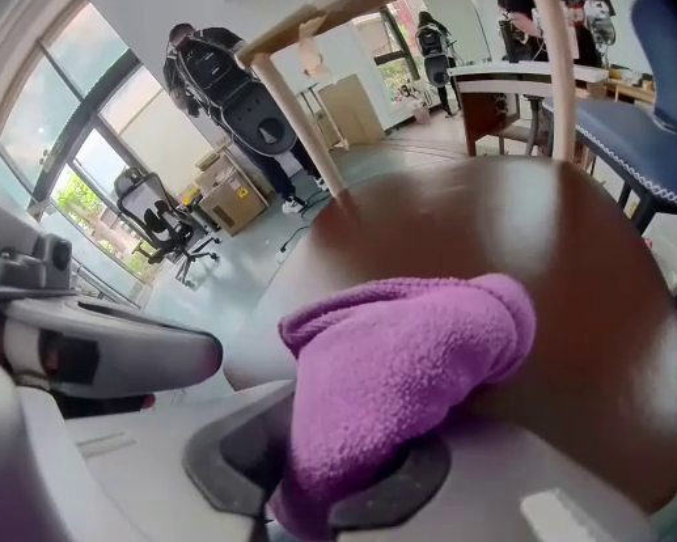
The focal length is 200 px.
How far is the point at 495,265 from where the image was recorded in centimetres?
12.5

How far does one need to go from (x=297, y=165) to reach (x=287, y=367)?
2487 mm

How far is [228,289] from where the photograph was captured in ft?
3.91

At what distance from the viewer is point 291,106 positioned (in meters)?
0.23

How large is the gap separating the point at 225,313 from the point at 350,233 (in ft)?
3.55

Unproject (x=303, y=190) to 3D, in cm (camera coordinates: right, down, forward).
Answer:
(-30.8, -72.8, 170.8)

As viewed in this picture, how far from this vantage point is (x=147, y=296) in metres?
2.35

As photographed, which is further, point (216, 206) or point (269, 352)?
point (216, 206)

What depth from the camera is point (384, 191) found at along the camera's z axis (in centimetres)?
25.3

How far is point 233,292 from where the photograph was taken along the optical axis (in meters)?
1.14

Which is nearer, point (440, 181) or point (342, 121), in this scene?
point (440, 181)

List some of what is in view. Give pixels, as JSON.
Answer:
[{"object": "seat", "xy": [553, 231]}]

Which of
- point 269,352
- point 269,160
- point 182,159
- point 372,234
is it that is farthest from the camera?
point 182,159

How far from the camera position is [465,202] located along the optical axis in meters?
0.18

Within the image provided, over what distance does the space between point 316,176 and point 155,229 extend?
1.45m

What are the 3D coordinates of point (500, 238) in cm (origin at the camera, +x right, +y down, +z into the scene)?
(12.8, -2.7, 13.4)

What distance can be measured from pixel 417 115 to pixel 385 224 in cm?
322.8

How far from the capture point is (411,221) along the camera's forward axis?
193 mm
